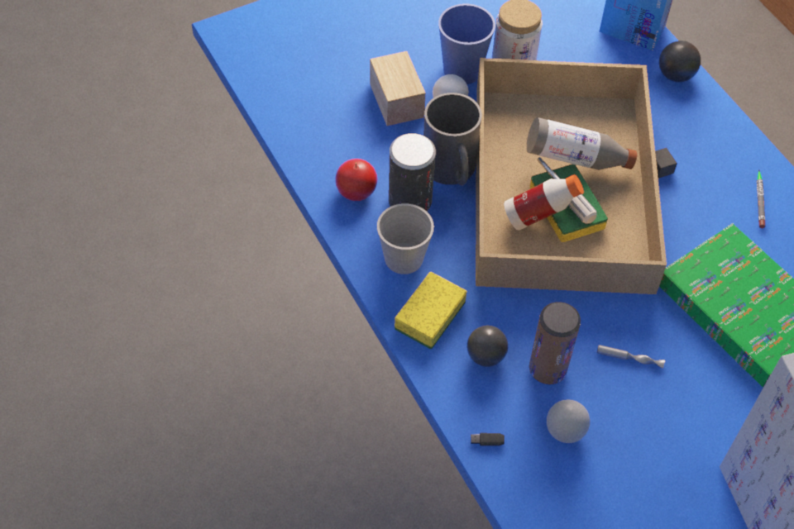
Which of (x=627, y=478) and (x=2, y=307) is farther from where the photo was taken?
(x=2, y=307)

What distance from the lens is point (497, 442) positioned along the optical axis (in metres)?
1.59

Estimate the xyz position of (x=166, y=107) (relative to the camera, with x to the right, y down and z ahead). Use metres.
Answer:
(-0.579, -0.394, 3.042)

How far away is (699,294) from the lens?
1700 millimetres

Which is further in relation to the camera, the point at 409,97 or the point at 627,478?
the point at 409,97

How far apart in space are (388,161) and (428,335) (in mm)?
336

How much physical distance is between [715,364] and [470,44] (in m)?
0.61

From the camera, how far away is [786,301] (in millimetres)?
1696

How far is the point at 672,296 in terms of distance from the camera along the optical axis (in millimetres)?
1733

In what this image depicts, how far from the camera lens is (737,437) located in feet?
4.96

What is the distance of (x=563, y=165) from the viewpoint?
1.87m

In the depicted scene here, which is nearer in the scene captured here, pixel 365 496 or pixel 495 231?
pixel 495 231

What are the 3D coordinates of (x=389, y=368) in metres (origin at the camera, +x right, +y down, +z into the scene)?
(-0.017, 0.226, 2.630)

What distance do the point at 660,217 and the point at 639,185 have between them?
0.446 feet

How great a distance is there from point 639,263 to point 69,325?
146.1 cm

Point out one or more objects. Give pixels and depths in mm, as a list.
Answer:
- pen [761, 202]: 1828 mm

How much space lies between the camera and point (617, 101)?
6.388 ft

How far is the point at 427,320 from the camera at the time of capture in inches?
65.88
